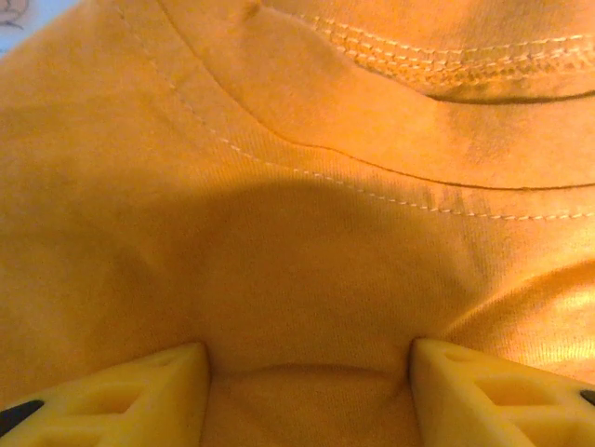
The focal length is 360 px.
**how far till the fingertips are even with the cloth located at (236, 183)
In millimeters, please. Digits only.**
11

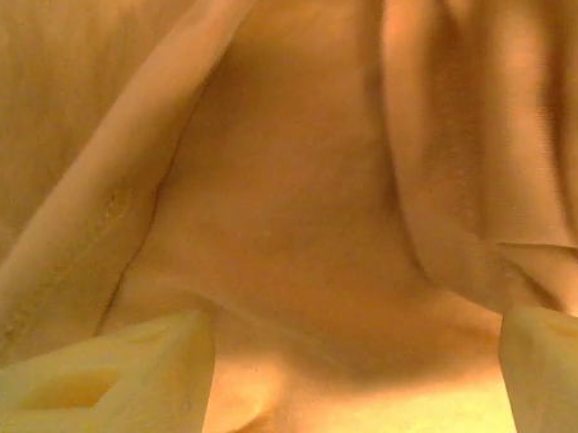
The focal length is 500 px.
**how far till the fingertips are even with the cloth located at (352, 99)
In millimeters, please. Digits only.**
53

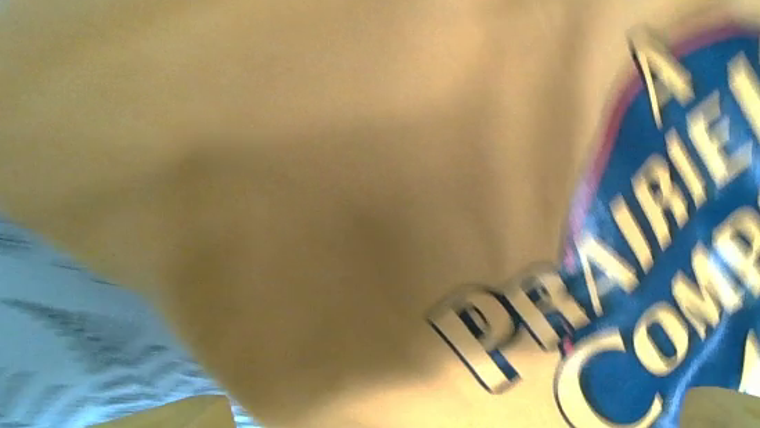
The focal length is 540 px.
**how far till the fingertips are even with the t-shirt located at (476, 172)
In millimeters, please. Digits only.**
88

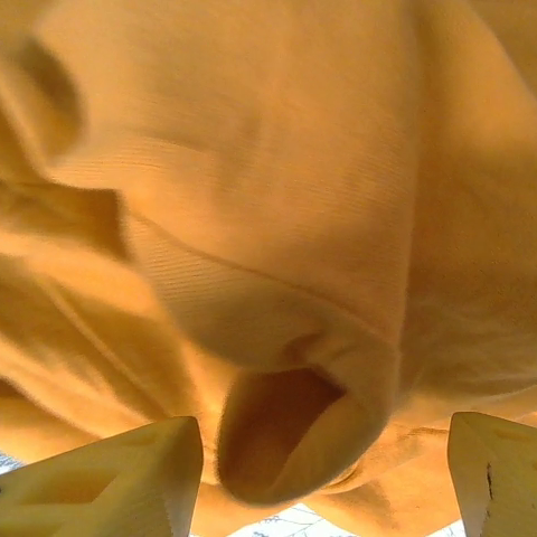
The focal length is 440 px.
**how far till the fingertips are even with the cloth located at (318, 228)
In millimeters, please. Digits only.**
21

